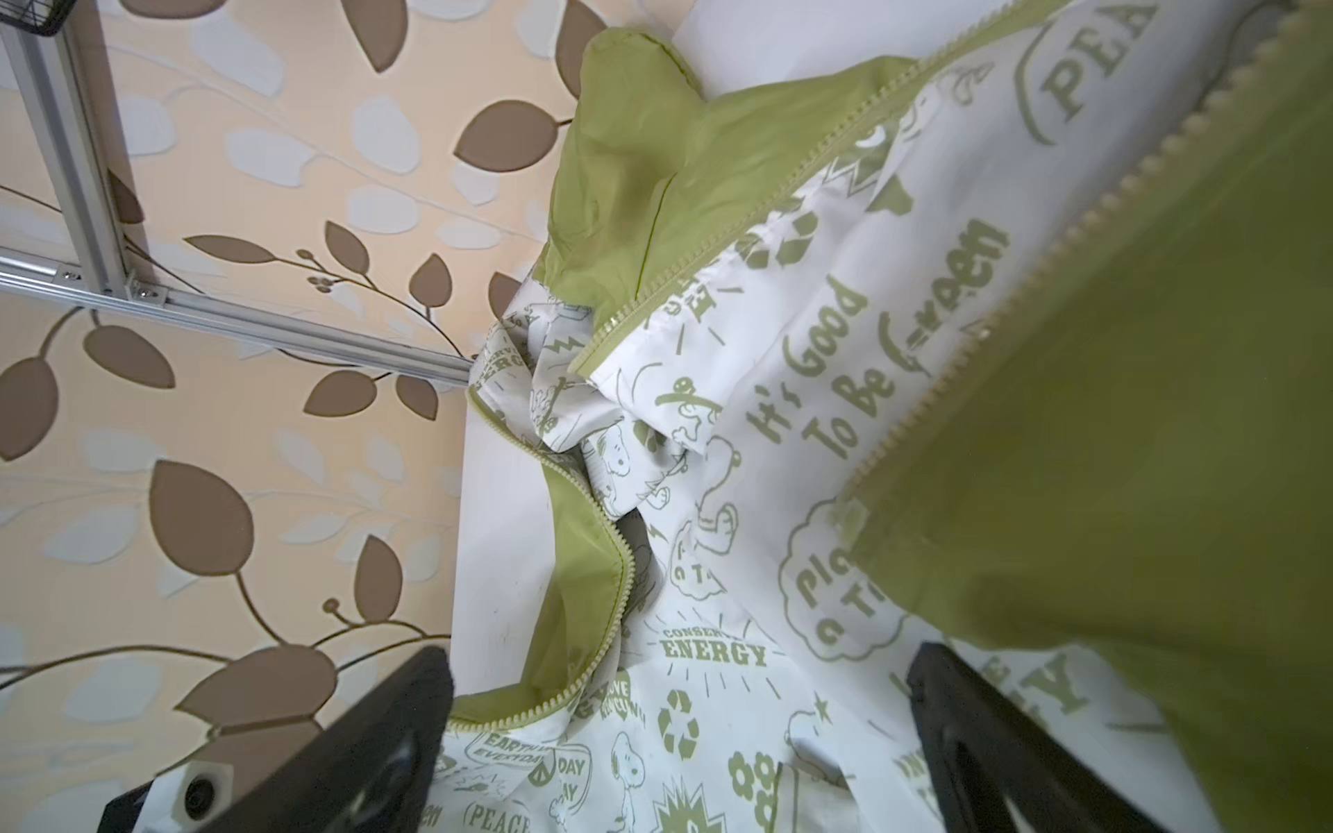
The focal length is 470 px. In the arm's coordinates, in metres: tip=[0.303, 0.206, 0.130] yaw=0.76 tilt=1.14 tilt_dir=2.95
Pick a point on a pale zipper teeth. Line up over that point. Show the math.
Pale zipper teeth: at (1090, 223)
Where the gripper would land: (835, 652)
Gap right in the image ≈ 0.077 m
Gap up in the image ≈ 0.076 m
Image right, in the arm's axes = (cos(yaw), sin(yaw)) = (cos(0.76), sin(0.76)) = (0.725, 0.689)
Image up, in the arm's axes = (-sin(yaw), cos(yaw)) = (-0.689, 0.725)
Move = gap right × image right + gap up × image up = 0.077 × (0.725, 0.689) + 0.076 × (-0.689, 0.725) = (0.003, 0.108) m
Goal = tip + move = (0.303, 0.206) + (0.003, 0.108) = (0.306, 0.314) m
Length of the move = √(0.003² + 0.108²) = 0.108 m
Lined up before moving (within 0.02 m)? 0.108 ≥ 0.02, so no
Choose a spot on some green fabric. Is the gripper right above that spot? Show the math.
Green fabric: at (1108, 510)
Where the gripper would land: (835, 652)
Gap right in the image ≈ 0.064 m
Gap up in the image ≈ 0.028 m
Image right, in the arm's axes = (cos(yaw), sin(yaw)) = (cos(0.76), sin(0.76)) = (0.725, 0.689)
Image up, in the arm's axes = (-sin(yaw), cos(yaw)) = (-0.689, 0.725)
Move = gap right × image right + gap up × image up = 0.064 × (0.725, 0.689) + 0.028 × (-0.689, 0.725) = (0.027, 0.064) m
Goal = tip + move = (0.303, 0.206) + (0.027, 0.064) = (0.330, 0.270) m
Length of the move = √(0.027² + 0.064²) = 0.069 m
Lined up (within 0.02 m)? 0.069 ≥ 0.02, so no
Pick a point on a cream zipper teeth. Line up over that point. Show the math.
Cream zipper teeth: at (664, 284)
Where the gripper would land: (835, 652)
Gap right in the image ≈ -0.040 m
Gap up in the image ≈ 0.119 m
Image right, in the arm's axes = (cos(yaw), sin(yaw)) = (cos(0.76), sin(0.76)) = (0.725, 0.689)
Image up, in the arm's axes = (-sin(yaw), cos(yaw)) = (-0.689, 0.725)
Move = gap right × image right + gap up × image up = -0.040 × (0.725, 0.689) + 0.119 × (-0.689, 0.725) = (-0.111, 0.059) m
Goal = tip + move = (0.303, 0.206) + (-0.111, 0.059) = (0.192, 0.265) m
Length of the move = √((-0.111)² + 0.059²) = 0.126 m
Lined up before moving (within 0.02 m)? 0.126 ≥ 0.02, so no
